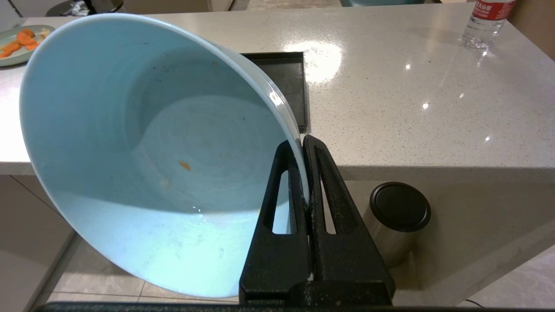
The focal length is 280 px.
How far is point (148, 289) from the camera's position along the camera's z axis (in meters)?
1.126

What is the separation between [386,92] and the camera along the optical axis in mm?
534

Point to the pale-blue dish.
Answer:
(143, 151)

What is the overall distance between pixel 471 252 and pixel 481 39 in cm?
54.9

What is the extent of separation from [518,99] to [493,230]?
0.337 m

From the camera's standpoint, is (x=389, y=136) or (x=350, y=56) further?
(x=350, y=56)

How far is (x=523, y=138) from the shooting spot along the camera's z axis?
1.453 feet

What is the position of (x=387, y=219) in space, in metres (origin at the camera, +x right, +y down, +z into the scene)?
(0.365, 0.204, 0.944)

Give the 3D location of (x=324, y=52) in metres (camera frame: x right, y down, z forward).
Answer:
(0.102, -0.242, 0.640)

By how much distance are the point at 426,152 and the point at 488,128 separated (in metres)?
0.128

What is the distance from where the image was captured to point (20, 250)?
99.5 centimetres

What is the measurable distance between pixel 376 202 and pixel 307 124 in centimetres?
62.4

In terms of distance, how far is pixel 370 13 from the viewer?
0.765 m

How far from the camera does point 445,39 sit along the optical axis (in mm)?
657

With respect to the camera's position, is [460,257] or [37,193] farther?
[37,193]

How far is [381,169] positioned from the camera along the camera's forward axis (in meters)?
0.422

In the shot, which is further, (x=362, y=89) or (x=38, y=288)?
(x=38, y=288)

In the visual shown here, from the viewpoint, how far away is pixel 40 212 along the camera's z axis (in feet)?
3.491
